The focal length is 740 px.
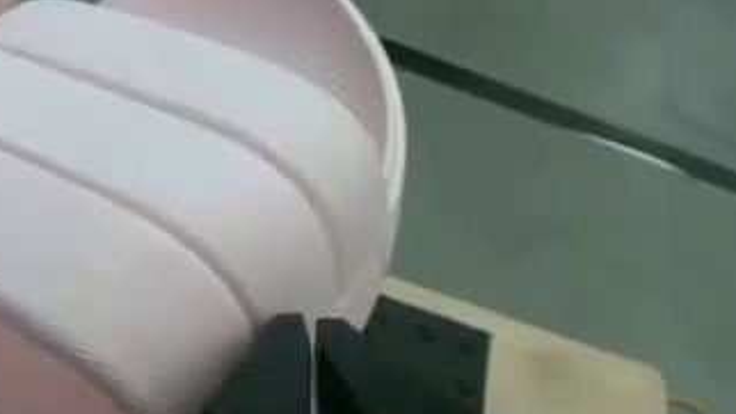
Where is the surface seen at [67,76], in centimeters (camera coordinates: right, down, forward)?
(-5.4, -2.4, 12.9)

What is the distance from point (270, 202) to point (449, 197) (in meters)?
1.51

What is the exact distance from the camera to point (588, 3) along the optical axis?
214.5 cm

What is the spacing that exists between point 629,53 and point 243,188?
2.14 m

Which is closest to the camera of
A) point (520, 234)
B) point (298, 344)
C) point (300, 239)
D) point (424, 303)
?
point (298, 344)

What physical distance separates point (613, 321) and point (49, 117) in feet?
5.25

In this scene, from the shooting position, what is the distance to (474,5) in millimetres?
1969

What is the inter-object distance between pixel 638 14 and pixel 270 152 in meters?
2.27

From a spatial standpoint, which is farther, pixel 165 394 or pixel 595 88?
pixel 595 88

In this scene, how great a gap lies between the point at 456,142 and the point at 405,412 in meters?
1.65

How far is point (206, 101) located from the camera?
12.9 centimetres

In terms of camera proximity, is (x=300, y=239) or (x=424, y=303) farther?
(x=424, y=303)

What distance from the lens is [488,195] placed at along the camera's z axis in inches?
65.36

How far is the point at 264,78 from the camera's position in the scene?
138 mm

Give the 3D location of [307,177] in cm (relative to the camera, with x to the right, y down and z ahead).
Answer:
(-1.1, -0.5, 12.7)

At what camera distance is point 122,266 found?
0.10 m

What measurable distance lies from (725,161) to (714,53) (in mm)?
395

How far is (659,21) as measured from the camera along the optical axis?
2.23m

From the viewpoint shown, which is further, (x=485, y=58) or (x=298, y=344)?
(x=485, y=58)

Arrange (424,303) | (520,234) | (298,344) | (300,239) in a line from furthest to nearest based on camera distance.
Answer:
(520,234), (424,303), (300,239), (298,344)

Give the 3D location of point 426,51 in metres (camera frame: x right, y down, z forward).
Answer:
(0.131, -0.369, 1.818)

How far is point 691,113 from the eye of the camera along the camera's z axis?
6.767 feet

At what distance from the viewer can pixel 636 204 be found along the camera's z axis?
1.81 meters
